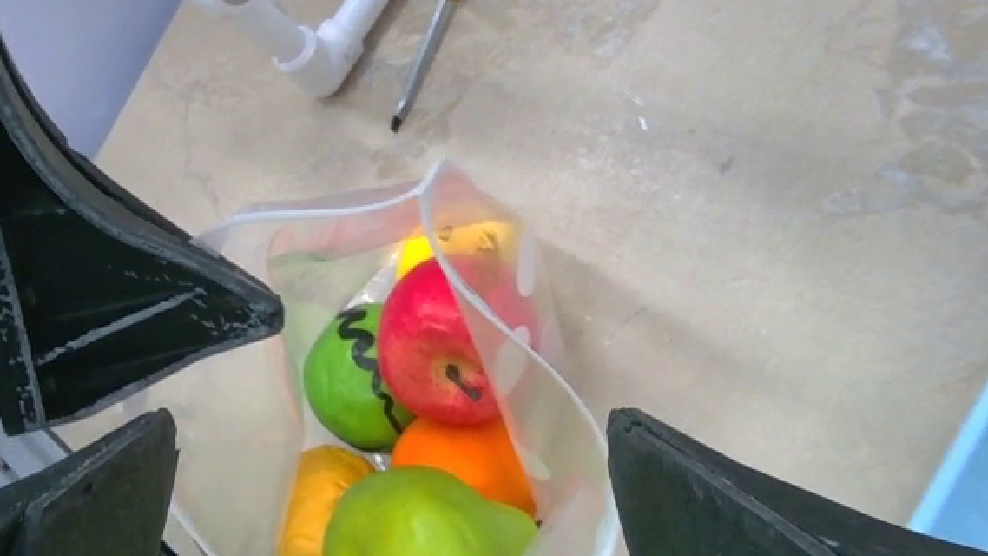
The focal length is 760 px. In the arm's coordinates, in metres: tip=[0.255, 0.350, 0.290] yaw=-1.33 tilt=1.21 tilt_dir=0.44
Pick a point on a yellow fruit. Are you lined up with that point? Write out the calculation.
Yellow fruit: pixel (334, 468)
Spot straight below the gripper: (651, 519)
Offset right in the image ≈ -0.127 m
Offset up in the image ≈ 0.022 m
Image right, in the arm's axes = (cos(yaw), sin(yaw)) = (cos(-1.33), sin(-1.33)) = (0.238, -0.971)
Image up, in the arm's axes = (-sin(yaw), cos(yaw)) = (0.971, 0.238)
Move = offset right × image right + offset up × image up = -0.127 × (0.238, -0.971) + 0.022 × (0.971, 0.238) = (-0.009, 0.129) m
New position = tip + move = (0.255, 0.350) + (-0.009, 0.129) = (0.246, 0.479) m
Distance to move = √((-0.009)² + 0.129²) = 0.129 m
Lined up (within 0.02 m)? 0.129 ≥ 0.02, so no
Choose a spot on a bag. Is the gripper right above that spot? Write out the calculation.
Bag: pixel (226, 442)
Spot straight below the gripper: (651, 519)
Offset right in the image ≈ -0.270 m
Offset up in the image ≈ 0.059 m
Image right, in the arm's axes = (cos(yaw), sin(yaw)) = (cos(-1.33), sin(-1.33)) = (0.238, -0.971)
Image up, in the arm's axes = (-sin(yaw), cos(yaw)) = (0.971, 0.238)
Move = offset right × image right + offset up × image up = -0.270 × (0.238, -0.971) + 0.059 × (0.971, 0.238) = (-0.007, 0.276) m
New position = tip + move = (0.255, 0.350) + (-0.007, 0.276) = (0.248, 0.626) m
Distance to move = √((-0.007)² + 0.276²) = 0.276 m
Lined up (within 0.02 m)? 0.276 ≥ 0.02, so no
